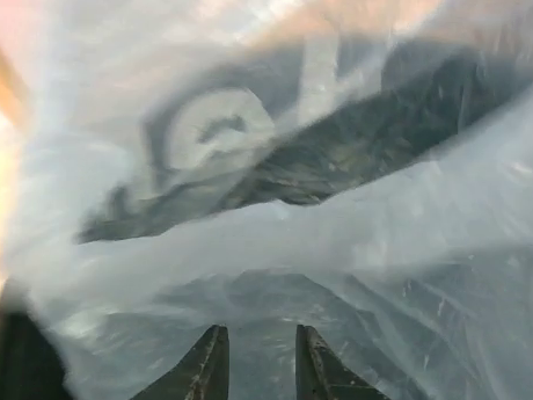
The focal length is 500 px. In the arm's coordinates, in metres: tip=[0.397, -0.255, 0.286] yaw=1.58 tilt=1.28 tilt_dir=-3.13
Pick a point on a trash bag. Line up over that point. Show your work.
Trash bag: pixel (341, 158)
Going straight down, the gripper lands at: (263, 357)
Error right in the picture ≈ 0.031 m
Error up in the picture ≈ 0.078 m
Picture right, in the arm's axes = (cos(yaw), sin(yaw)) = (cos(1.58), sin(1.58)) = (-0.009, 1.000)
Picture up, in the arm's axes = (-sin(yaw), cos(yaw)) = (-1.000, -0.009)
Move = error right · picture right + error up · picture up = 0.031 · (-0.009, 1.000) + 0.078 · (-1.000, -0.009) = (-0.078, 0.030) m
New position = tip + move = (0.397, -0.255) + (-0.078, 0.030) = (0.319, -0.225) m
Distance to move = √((-0.078)² + 0.030²) = 0.084 m
Already lined up (within 0.02 m)? 0.084 ≥ 0.02, so no
